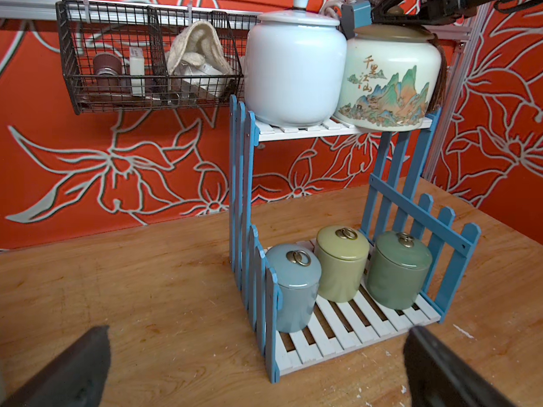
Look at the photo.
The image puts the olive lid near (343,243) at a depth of 44.3 centimetres.
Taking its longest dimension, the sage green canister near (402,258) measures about 11.1 centimetres.
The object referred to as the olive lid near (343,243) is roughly 7.7 centimetres long.
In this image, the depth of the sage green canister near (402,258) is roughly 43.2 centimetres.
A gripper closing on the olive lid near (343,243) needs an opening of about 4.9 centimetres.
